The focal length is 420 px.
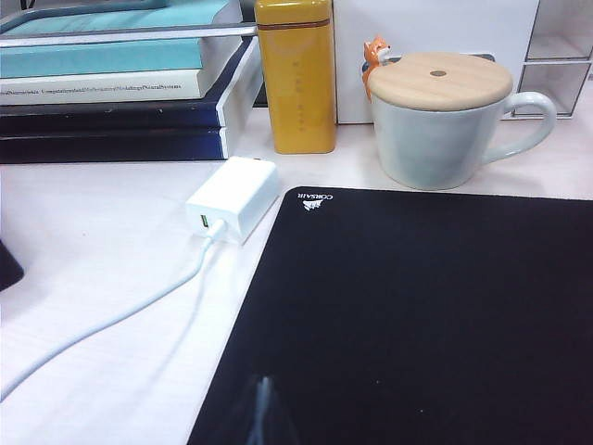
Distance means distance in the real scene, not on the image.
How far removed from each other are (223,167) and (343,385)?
19.7cm

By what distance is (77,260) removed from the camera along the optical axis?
0.306 meters

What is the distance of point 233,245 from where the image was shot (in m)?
0.307

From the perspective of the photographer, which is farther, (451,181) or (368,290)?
(451,181)

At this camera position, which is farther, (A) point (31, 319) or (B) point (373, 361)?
(A) point (31, 319)

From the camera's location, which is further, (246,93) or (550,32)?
(246,93)

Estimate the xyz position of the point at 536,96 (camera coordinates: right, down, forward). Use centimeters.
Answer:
(16.9, -9.0, 30.6)

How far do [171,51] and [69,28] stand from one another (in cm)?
15.1

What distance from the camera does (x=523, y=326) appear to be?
23.0cm

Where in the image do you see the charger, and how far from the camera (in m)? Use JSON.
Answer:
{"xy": [233, 197], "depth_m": 0.308}

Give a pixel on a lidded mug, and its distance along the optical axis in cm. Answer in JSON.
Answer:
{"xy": [442, 120], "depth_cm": 29.3}

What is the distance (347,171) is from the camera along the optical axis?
1.222 feet

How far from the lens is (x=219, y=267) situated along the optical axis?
28.9cm

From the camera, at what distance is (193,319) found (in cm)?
25.5

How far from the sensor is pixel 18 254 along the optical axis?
0.316 m

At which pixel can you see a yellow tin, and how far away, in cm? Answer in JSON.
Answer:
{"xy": [295, 75], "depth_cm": 35.8}

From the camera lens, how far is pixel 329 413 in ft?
0.657

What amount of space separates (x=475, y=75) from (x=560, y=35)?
0.412ft

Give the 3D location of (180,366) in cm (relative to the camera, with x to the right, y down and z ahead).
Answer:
(-6.6, 7.9, 23.0)

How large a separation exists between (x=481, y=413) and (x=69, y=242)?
299 millimetres

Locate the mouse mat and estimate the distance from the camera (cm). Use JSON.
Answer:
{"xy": [417, 316], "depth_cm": 24.0}
